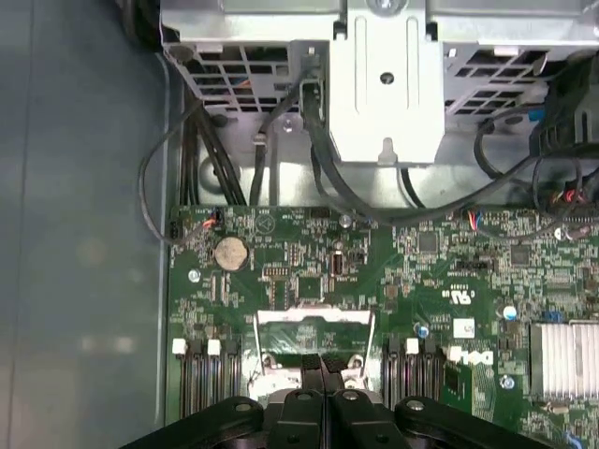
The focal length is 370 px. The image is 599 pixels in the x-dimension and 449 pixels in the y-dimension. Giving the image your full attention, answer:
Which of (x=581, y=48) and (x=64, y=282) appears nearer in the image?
(x=64, y=282)

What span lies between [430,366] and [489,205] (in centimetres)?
10.9

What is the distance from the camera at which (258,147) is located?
251 mm

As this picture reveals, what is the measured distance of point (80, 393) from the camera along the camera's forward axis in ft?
0.48

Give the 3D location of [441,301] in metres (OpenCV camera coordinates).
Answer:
(0.090, 0.046, 0.231)

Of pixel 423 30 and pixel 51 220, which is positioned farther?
pixel 423 30

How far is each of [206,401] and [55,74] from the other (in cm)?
18.7

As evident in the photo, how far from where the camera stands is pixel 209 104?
0.23 meters

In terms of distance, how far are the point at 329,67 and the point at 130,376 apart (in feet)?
0.58

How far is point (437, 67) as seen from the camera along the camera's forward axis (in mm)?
156

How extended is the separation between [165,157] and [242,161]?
5.1 cm

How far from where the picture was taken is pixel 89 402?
0.495ft

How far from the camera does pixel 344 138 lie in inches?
6.06

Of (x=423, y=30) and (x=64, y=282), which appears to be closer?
(x=64, y=282)

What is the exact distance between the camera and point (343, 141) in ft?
0.51

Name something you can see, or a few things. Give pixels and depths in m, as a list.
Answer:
- cover [314,323]: 0.231 m

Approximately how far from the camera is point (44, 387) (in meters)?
0.12

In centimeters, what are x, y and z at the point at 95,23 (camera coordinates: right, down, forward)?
(-8.2, -8.4, 15.0)
